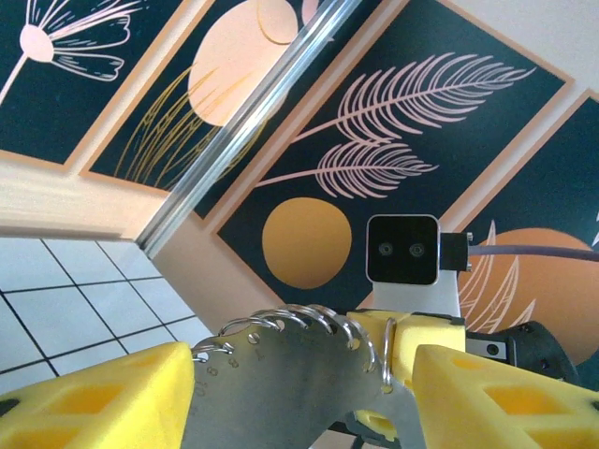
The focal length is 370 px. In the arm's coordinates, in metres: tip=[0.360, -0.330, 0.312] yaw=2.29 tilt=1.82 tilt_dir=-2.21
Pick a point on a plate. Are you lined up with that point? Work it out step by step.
Plate: at (281, 393)
Going straight down, the gripper lands: below the image
Gap right in the image: about 0.012 m
Gap up in the image: about 0.028 m
Image right, in the arm's axes = (cos(yaw), sin(yaw)) = (cos(2.29), sin(2.29)) = (-0.659, 0.752)
Image up, in the arm's axes = (-sin(yaw), cos(yaw)) = (-0.752, -0.659)
Move = gap right * image right + gap up * image up = 0.012 * (-0.659, 0.752) + 0.028 * (-0.752, -0.659) = (-0.029, -0.009) m
Target = tip + move = (0.360, -0.330) + (-0.029, -0.009) = (0.331, -0.339) m
Length of the move = sqrt((-0.029)^2 + (-0.009)^2) = 0.030 m
Lined up (within 0.02 m)? 0.030 >= 0.02, so no
